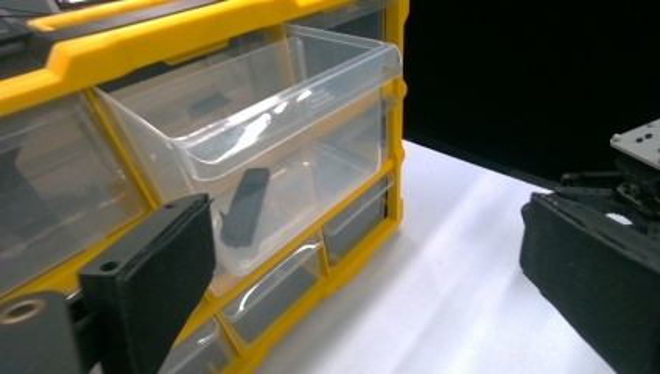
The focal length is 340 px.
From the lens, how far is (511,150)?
4.303 ft

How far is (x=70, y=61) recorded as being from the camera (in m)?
0.14

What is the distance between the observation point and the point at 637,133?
28.5 centimetres

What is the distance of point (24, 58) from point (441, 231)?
43.4 centimetres

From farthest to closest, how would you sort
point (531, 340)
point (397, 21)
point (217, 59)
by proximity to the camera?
point (531, 340) → point (397, 21) → point (217, 59)

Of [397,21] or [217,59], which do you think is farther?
[397,21]

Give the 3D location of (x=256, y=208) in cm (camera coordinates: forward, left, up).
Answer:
(15.3, 3.4, -0.9)

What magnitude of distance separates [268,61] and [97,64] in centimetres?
8.7

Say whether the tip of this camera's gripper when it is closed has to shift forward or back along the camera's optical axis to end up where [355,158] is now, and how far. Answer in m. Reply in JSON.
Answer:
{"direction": "forward", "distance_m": 0.083}

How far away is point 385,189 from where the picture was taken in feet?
1.28

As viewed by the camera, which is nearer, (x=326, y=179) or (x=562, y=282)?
(x=562, y=282)

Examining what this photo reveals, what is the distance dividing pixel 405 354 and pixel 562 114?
3.720 feet

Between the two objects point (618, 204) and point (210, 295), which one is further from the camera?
point (618, 204)

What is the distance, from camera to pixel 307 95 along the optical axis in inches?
5.31

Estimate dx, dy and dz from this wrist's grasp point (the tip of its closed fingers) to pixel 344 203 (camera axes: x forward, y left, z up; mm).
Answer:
(231, -5, -9)

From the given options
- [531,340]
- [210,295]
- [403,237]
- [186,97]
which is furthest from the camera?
[403,237]

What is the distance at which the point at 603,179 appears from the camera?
13.19 inches

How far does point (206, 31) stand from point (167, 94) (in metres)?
0.04

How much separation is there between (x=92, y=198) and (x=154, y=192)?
30 millimetres

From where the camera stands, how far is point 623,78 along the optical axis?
961 mm

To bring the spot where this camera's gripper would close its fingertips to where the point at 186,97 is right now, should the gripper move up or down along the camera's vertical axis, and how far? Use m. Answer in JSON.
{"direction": "up", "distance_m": 0.055}

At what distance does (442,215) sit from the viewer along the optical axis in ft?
1.56

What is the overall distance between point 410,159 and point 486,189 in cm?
13.5

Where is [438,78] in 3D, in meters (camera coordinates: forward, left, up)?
(1.334, -0.425, 0.429)

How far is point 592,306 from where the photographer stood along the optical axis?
7.3cm

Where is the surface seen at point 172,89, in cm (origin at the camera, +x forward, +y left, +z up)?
(17.0, 8.0, 4.9)

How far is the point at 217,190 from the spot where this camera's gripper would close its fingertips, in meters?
0.06
